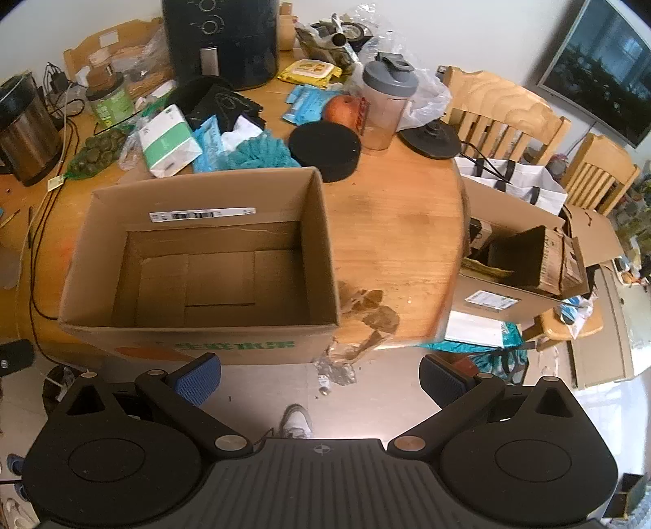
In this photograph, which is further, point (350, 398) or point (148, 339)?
point (350, 398)

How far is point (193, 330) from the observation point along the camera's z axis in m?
0.221

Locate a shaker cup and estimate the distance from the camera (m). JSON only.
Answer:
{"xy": [387, 104], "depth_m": 0.430}

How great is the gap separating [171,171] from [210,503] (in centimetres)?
53.2

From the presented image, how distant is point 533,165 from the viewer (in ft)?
2.246

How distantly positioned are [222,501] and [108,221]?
368 mm

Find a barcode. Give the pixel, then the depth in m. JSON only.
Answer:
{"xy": [202, 214], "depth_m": 0.330}

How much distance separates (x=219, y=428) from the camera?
0.200 feet

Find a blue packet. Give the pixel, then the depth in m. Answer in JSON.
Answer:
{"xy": [208, 140], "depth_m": 0.461}

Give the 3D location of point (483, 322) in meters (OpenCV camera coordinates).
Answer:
(0.454, 0.111, 0.765)

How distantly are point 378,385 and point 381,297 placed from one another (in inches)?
33.13

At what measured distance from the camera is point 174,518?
33 millimetres

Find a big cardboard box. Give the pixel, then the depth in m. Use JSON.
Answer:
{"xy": [195, 261], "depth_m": 0.418}

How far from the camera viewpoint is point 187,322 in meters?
0.386

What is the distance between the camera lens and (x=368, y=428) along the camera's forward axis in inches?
40.86

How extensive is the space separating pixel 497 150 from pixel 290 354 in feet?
2.629

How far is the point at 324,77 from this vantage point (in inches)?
23.14

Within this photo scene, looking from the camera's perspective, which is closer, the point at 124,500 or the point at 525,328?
the point at 124,500

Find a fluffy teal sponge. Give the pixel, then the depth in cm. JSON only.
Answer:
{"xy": [254, 155], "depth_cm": 39.9}

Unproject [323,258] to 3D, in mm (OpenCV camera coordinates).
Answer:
(2, -22, 276)

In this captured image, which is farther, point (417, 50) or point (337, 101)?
point (417, 50)

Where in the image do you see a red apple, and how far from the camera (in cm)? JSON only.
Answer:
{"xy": [340, 109], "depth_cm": 51.7}

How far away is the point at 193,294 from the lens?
1.314ft
